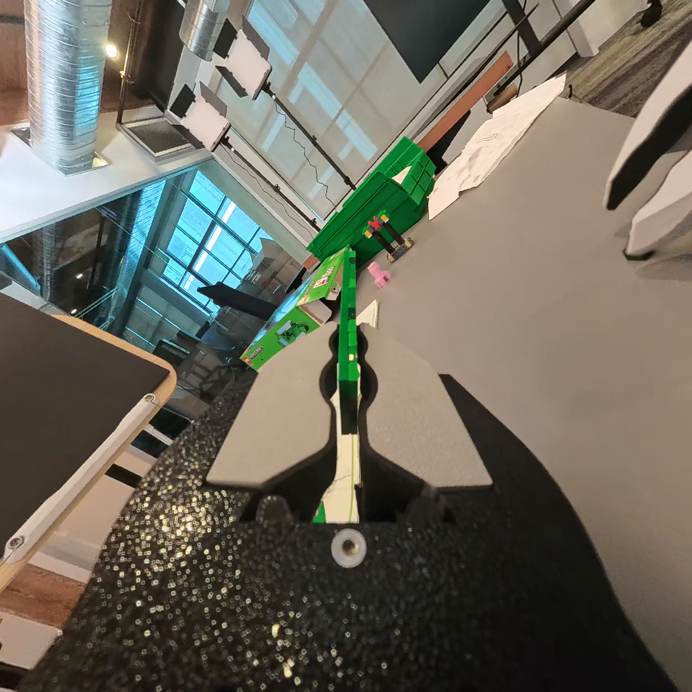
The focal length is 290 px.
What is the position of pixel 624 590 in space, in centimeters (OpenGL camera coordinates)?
(9.4, -8.2, -9.8)

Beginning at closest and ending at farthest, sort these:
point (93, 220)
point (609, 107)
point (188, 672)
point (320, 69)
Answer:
point (188, 672) → point (609, 107) → point (320, 69) → point (93, 220)

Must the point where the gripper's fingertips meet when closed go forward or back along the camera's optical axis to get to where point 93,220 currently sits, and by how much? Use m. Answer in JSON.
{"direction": "forward", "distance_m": 3.577}

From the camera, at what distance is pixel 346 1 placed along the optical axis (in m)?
2.966

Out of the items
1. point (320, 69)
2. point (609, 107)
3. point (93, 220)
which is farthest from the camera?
point (93, 220)

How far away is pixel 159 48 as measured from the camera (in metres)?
3.196

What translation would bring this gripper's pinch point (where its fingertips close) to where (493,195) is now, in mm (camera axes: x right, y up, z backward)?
(204, 200, -257)

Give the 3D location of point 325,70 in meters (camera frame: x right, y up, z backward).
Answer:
(-0.240, 3.196, -3.367)

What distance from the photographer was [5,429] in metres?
0.355

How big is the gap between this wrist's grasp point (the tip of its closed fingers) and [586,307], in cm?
15.3

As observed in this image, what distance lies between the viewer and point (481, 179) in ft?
1.528

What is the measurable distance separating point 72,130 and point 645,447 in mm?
3764

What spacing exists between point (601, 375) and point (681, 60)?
0.161m

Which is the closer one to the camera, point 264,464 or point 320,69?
point 264,464

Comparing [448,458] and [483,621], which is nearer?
[483,621]

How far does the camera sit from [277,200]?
4.246m

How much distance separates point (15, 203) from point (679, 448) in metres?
3.627

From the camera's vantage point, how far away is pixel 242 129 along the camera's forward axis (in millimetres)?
3974

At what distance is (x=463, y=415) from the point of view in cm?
8.0

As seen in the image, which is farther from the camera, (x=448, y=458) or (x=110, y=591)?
(x=448, y=458)

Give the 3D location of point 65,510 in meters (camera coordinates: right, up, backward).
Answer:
(-0.328, -0.192, -0.339)

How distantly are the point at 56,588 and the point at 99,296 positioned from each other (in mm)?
4525

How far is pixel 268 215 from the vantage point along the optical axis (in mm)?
4369

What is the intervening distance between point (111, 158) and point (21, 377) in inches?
147.59

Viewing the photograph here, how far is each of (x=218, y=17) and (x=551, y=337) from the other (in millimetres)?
4257

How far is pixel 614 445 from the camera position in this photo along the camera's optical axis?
0.125 meters

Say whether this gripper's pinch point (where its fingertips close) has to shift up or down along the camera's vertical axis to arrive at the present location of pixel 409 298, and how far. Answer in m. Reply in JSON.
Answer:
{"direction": "up", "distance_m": 0.054}
